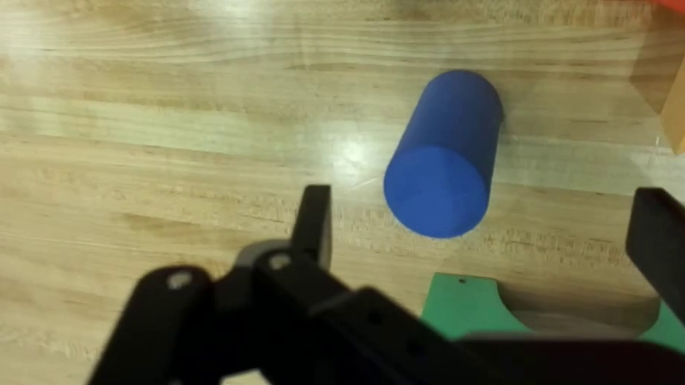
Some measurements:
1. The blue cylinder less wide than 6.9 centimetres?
yes
